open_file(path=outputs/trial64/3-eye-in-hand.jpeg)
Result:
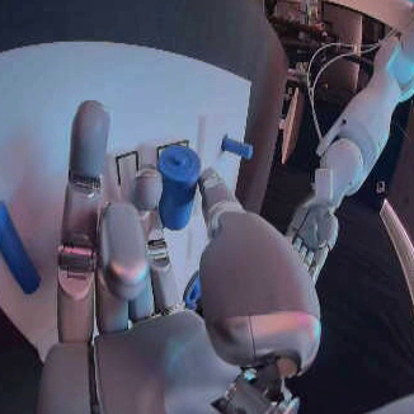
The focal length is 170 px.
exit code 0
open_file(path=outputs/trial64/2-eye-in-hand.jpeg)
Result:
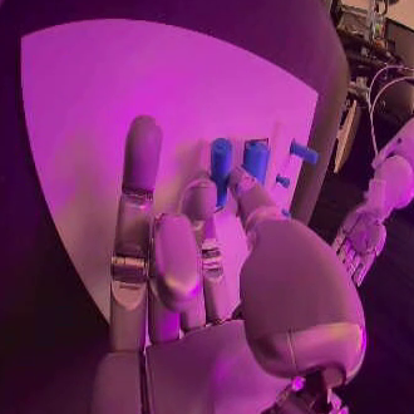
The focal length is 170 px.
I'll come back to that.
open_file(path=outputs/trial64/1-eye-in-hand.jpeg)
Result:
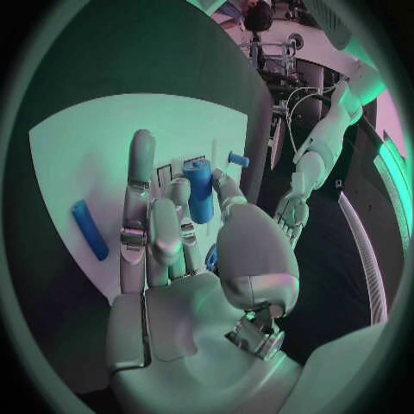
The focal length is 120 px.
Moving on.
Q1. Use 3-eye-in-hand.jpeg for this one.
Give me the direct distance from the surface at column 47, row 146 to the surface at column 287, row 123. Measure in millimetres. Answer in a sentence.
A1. The segment joining the surface at column 47, row 146 and the surface at column 287, row 123 has a length of 1665 mm.

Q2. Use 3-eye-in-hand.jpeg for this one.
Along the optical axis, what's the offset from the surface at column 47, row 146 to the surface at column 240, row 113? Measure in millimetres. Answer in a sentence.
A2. Taking the surface at column 47, row 146 as the reference, the surface at column 240, row 113 is farther away by 210 mm.

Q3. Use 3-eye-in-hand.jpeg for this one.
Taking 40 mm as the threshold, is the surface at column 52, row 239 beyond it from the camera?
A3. yes

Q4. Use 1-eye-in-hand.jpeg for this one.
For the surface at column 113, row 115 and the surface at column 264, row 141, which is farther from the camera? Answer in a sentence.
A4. As for the surface at column 113, row 115 and the surface at column 264, row 141, the farther away is the surface at column 264, row 141.

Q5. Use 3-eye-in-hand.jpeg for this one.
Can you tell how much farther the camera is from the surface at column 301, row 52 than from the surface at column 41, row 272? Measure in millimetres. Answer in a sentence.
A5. Compared with the surface at column 41, row 272, the surface at column 301, row 52 is farther from the lens by 383 mm.

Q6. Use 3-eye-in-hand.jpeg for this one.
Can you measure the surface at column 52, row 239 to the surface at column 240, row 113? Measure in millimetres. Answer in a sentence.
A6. The distance of the surface at column 52, row 239 from the surface at column 240, row 113 is about 297 mm.

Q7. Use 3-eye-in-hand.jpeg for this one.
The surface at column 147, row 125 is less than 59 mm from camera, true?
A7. no

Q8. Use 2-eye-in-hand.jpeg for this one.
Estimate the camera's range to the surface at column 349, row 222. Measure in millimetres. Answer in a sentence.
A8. The surface at column 349, row 222 has a depth from the camera of 307 mm.

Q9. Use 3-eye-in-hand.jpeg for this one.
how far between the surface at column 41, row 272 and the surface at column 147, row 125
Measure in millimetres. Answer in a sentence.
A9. The 3D distance between the surface at column 41, row 272 and the surface at column 147, row 125 comes to 130 mm.

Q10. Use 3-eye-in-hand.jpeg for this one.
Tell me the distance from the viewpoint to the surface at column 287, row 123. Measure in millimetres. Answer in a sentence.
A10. Seen from the camera, the surface at column 287, row 123 lies at a depth of 1396 mm.

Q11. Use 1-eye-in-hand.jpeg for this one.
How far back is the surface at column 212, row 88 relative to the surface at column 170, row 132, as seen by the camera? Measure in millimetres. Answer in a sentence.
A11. The depth gap between the surface at column 170, row 132 and the farther surface at column 212, row 88 is 26 mm.

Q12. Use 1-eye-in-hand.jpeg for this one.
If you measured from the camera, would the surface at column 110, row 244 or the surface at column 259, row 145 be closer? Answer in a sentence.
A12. Of the surface at column 110, row 244 and the surface at column 259, row 145, the one in front from the camera's view is the surface at column 110, row 244.

